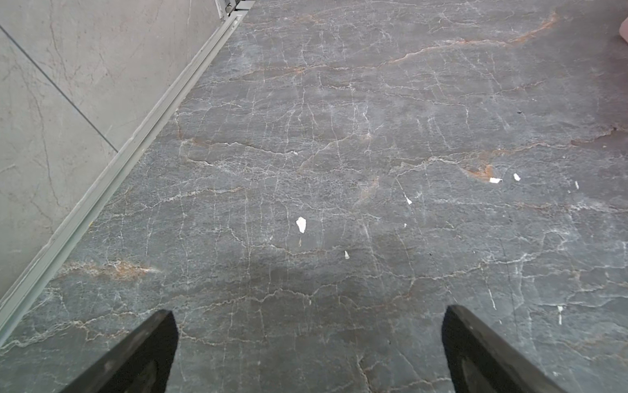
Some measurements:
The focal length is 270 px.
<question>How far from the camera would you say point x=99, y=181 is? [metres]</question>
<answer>0.280</answer>
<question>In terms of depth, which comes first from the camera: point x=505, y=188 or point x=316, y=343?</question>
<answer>point x=316, y=343</answer>
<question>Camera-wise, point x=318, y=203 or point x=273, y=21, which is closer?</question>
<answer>point x=318, y=203</answer>
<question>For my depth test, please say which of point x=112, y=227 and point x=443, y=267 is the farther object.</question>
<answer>point x=112, y=227</answer>
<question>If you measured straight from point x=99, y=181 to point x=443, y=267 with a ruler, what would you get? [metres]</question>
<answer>0.323</answer>
